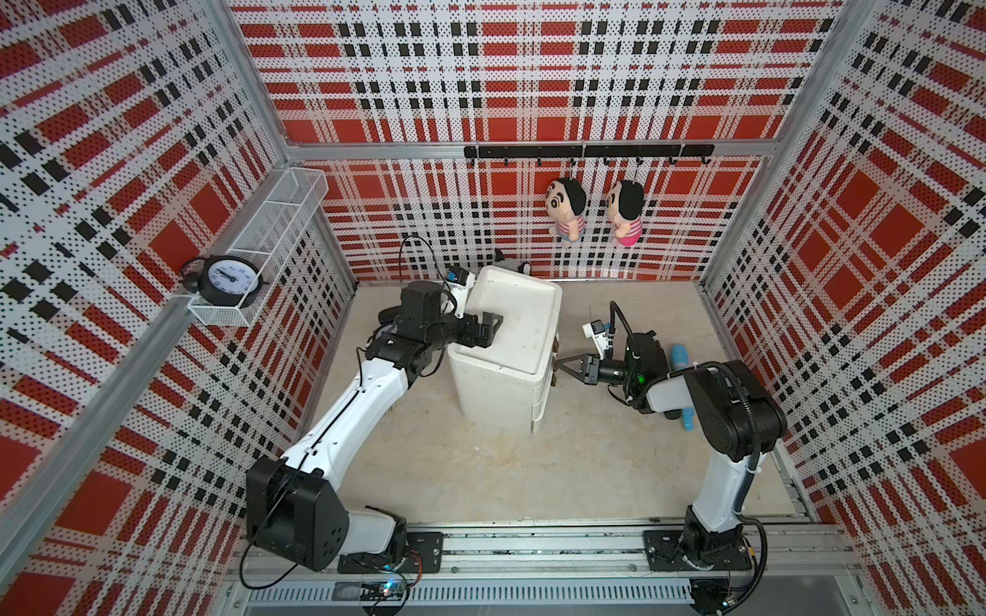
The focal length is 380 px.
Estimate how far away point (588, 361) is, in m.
0.86
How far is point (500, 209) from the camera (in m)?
1.08
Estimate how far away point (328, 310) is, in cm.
115.7
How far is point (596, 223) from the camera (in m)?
1.13
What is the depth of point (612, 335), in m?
0.88
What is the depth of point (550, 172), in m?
0.99
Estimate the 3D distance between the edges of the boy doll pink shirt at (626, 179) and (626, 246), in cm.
17.2
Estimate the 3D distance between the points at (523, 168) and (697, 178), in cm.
46.7
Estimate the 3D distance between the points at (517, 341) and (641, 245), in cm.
63.2
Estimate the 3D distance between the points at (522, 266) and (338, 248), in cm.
59.1
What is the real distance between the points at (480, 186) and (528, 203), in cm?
14.2
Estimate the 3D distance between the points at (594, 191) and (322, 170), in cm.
69.4
